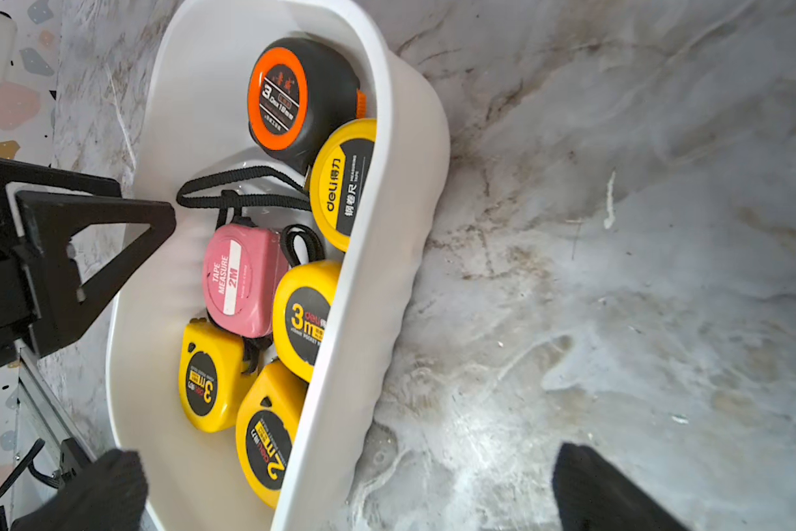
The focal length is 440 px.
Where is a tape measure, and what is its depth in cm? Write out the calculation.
Location: (305, 98)
Edges: (255, 140), (342, 55)
Span in the image = √((342 − 255)² + (140 − 55)²) = 122 px
True span ≈ 5.7 cm
Distance from the camera = focal length × true span ÷ span in the image = 440 × 5.7 ÷ 122 = 20.6 cm
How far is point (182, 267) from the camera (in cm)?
26.6
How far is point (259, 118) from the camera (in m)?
0.216
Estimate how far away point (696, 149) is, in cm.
13.6
